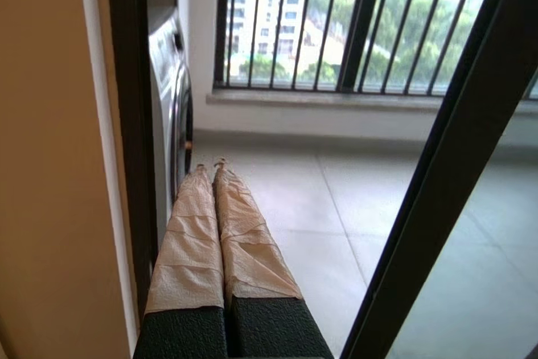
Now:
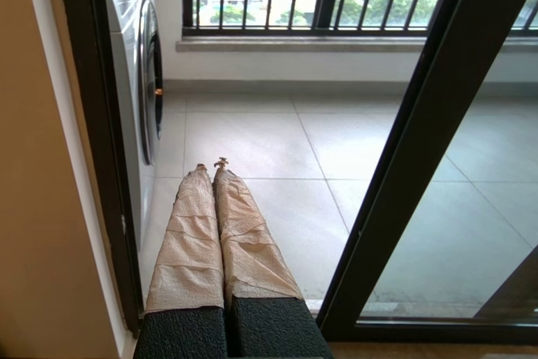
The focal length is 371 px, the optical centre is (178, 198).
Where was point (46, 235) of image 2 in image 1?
[82, 278]
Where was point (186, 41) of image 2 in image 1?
[216, 95]
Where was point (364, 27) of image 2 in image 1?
[387, 90]
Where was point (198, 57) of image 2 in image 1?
[226, 110]
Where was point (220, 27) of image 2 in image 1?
[249, 84]
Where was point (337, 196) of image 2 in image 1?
[357, 253]
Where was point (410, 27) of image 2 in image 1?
[433, 91]
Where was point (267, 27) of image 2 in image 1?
[293, 86]
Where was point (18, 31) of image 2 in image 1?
[81, 112]
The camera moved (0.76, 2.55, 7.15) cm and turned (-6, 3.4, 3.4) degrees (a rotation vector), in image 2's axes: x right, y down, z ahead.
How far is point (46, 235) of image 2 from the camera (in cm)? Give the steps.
In image 1: (82, 278)
Lens distortion: small
Corrected for the turn = (82, 278) rotated by (6, -3.4, -3.4) degrees = (64, 245)
Disparity in x = 64 - 46 = 18 px
Pixels from centre = 64 - 178 = -114 px
Depth = (focal length × move right - pixels from centre × move ahead) / disparity = (371 × 0.76 - (-114) × 7.15) / 18 = (281.96 - (-815.1)) / 18 = 1097.06 / 18 = 60.9 cm
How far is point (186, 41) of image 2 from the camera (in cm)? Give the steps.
In image 1: (216, 95)
Lens distortion: small
Corrected for the turn = (216, 95) rotated by (6, -3.4, -3.4) degrees = (187, 51)
Disparity in y = 51 - 41 = 10 px
Pixels from centre = 51 - 198 = -147 px
Depth = (focal length × move down - pixels from centre × move ahead) / disparity = (371 × 2.55 - (-147) × 7.15) / 10 = (946.05 - (-1051.05)) / 10 = 1997.1 / 10 = 199.7 cm
